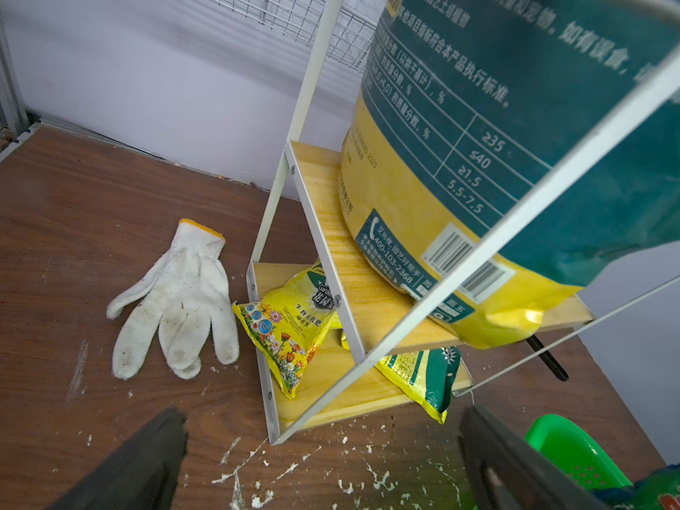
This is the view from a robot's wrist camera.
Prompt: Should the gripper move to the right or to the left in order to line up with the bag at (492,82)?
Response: right

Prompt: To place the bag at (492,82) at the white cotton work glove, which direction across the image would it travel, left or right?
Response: left

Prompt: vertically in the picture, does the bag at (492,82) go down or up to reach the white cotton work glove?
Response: down

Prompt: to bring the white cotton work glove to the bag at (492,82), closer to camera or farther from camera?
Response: closer

